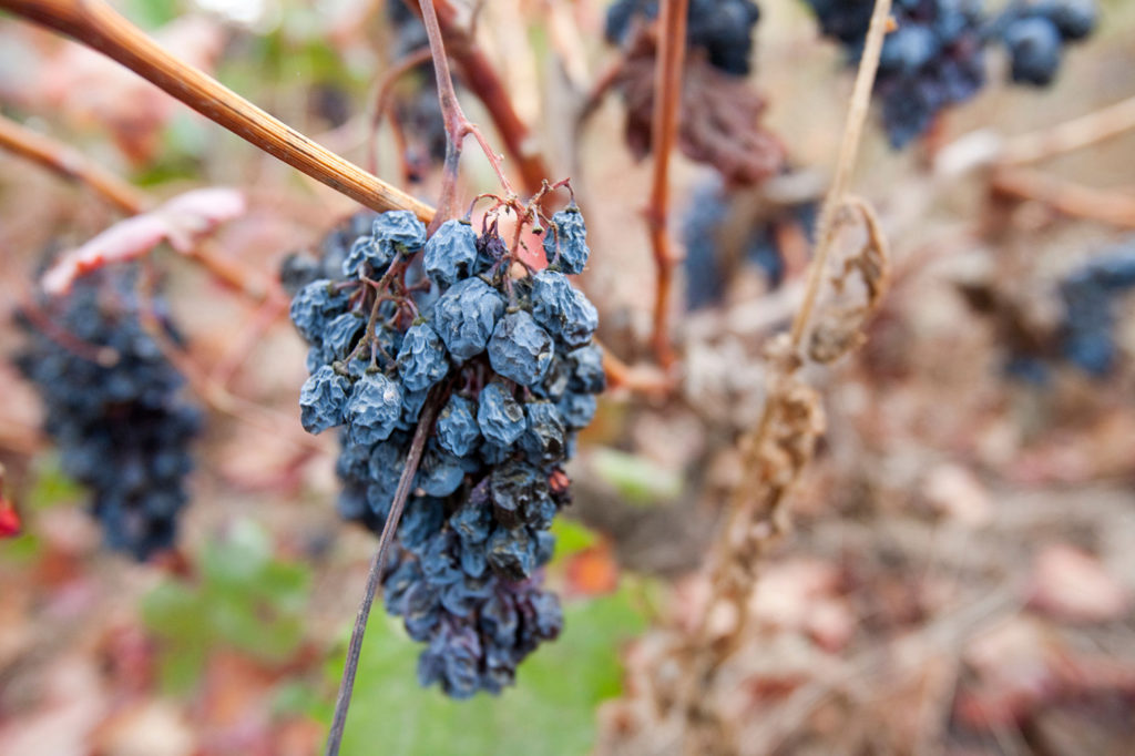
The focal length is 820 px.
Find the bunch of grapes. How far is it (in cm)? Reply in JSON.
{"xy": [477, 435], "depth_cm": 18.4}
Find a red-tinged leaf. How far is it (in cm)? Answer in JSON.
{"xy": [149, 234], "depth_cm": 26.6}
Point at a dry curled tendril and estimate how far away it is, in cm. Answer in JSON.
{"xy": [848, 295], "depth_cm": 24.7}
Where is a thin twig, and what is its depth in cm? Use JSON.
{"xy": [386, 100], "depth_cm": 24.7}
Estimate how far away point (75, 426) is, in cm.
36.7
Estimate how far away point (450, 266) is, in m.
0.17
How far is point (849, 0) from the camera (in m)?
0.30
